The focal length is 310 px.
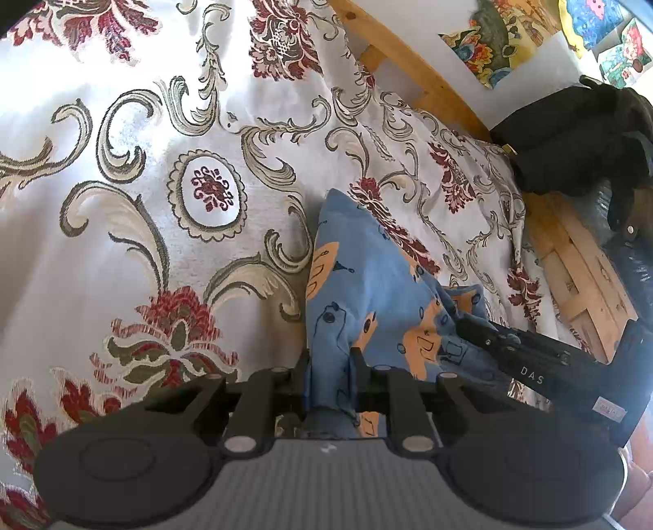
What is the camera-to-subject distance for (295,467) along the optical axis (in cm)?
5.3

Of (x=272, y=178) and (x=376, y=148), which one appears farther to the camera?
(x=376, y=148)

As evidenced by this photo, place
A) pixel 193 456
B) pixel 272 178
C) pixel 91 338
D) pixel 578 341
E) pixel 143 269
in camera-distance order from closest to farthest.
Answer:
1. pixel 193 456
2. pixel 91 338
3. pixel 143 269
4. pixel 272 178
5. pixel 578 341

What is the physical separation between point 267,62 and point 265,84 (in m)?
0.03

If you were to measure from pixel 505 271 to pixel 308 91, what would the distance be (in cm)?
45.7

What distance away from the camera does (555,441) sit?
0.05 meters

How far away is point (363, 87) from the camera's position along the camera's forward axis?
0.39 m

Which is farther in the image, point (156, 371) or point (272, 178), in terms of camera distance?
point (272, 178)

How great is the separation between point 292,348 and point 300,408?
8.8 centimetres

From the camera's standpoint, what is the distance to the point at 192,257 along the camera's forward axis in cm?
15.7

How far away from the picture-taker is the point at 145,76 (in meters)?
0.14

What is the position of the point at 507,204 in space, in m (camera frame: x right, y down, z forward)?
(0.393, -0.176, 0.571)

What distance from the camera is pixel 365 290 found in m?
0.17

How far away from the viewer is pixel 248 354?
0.16 metres

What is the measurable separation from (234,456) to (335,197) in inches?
8.81

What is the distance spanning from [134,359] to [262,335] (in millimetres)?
76

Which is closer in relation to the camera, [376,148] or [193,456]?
[193,456]

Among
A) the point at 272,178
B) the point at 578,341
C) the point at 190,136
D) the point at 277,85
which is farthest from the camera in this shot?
the point at 578,341

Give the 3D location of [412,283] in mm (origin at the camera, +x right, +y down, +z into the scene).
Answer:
(61, 0, 219)

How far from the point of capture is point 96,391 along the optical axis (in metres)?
0.09

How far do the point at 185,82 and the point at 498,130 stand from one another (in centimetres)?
75.1

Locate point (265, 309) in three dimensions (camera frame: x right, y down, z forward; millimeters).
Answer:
(-39, 16, 181)

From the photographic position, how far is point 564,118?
0.49 meters
